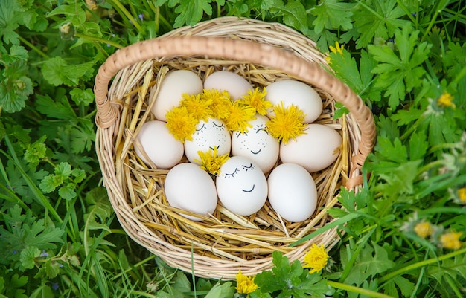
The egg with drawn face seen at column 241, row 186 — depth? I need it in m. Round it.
It's about 0.60 meters away.
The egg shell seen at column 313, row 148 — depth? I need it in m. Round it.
It's about 0.62 meters away.
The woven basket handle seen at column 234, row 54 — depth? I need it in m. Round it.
It's about 0.51 meters away.
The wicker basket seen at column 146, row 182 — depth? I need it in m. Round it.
It's about 0.64 meters away.
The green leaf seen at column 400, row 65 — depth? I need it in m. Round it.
It's about 0.55 meters away.
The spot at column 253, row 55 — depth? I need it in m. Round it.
It's about 0.51 meters away.
